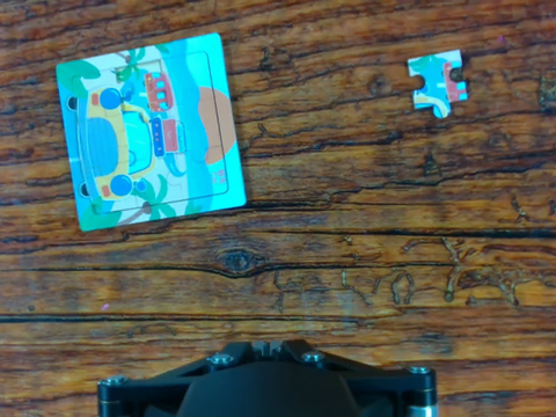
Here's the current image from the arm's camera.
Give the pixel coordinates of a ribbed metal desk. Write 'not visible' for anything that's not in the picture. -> not visible
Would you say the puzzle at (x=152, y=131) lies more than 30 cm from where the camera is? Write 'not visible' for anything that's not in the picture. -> Yes.
